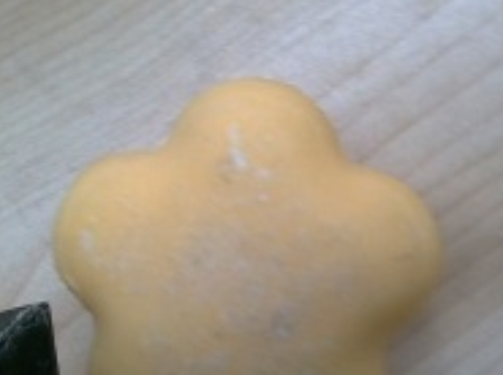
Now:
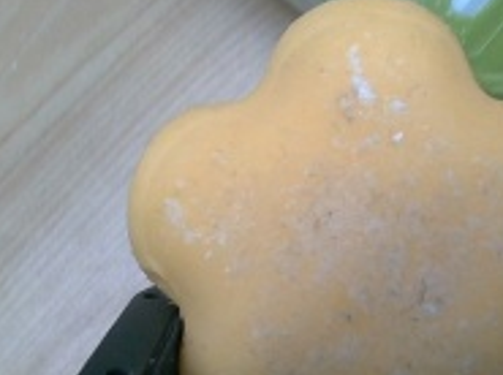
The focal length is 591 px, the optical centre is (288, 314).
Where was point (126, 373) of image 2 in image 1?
on the gripper
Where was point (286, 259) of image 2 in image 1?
moved
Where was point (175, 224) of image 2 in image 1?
moved
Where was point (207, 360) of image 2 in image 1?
moved
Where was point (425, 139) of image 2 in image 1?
moved
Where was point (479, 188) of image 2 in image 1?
moved
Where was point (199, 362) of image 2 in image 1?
moved
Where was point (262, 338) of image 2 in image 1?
moved
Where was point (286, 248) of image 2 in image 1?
moved
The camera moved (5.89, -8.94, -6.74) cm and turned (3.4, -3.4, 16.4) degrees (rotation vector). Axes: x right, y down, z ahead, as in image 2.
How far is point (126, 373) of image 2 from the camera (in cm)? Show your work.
Match in image 1: it moves with the camera, so can't triangulate
Depth ~ 7.3 cm
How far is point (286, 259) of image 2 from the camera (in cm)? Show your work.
Match in image 1: it moved, so can't triangulate
Depth ~ 7.7 cm
